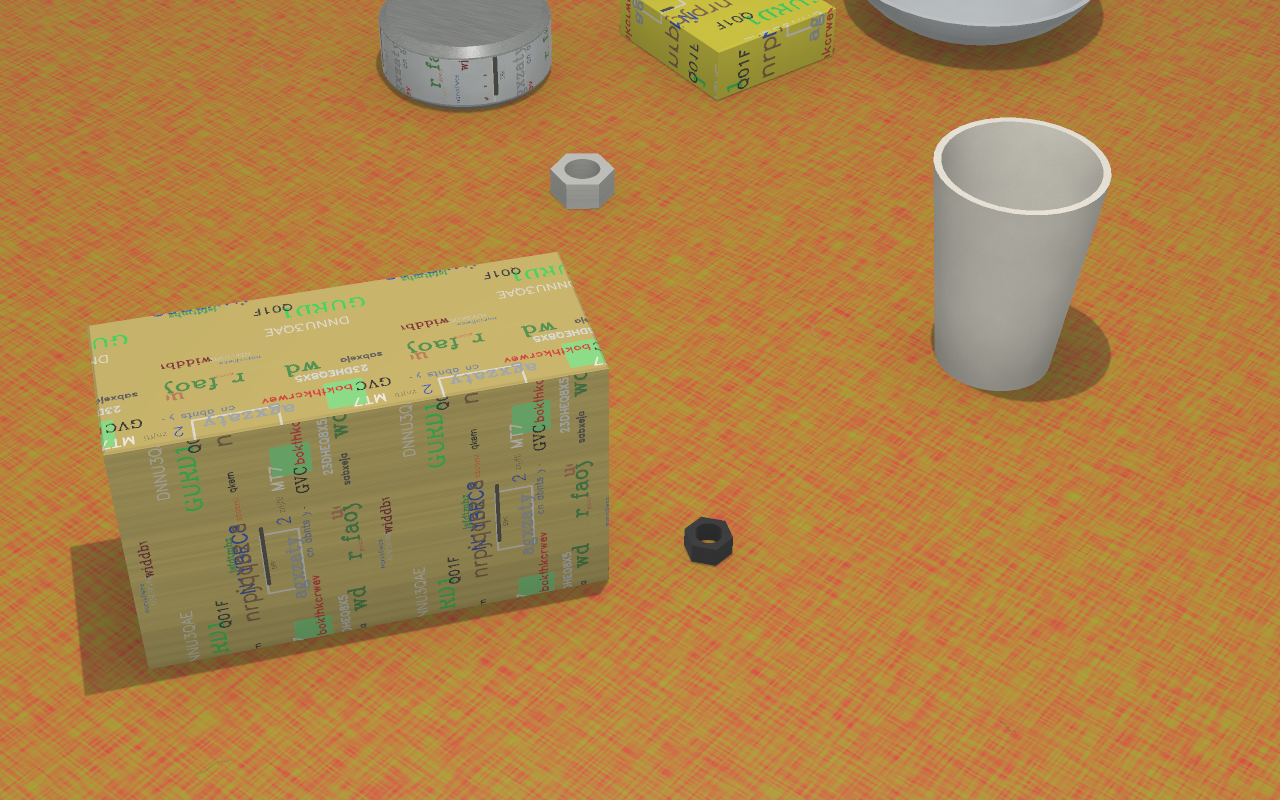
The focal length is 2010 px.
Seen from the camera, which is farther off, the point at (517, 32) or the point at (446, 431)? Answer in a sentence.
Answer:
Depth comparison of the point at (517, 32) and the point at (446, 431): the farther is the point at (517, 32).
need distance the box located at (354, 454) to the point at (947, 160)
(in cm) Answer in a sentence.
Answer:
Measured point to point, the box located at (354, 454) and the point at (947, 160) are 27.8 cm apart.
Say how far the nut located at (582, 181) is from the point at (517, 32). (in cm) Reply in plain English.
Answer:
Straight-line distance, the nut located at (582, 181) to the point at (517, 32): 10.4 cm.
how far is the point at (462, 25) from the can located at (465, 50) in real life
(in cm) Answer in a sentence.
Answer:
The distance of the can located at (465, 50) from the point at (462, 25) is about 2.2 cm.
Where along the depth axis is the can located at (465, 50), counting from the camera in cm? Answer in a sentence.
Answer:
From the look of it, the can located at (465, 50) is 96.4 cm from the camera.
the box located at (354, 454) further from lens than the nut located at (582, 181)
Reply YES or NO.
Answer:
NO
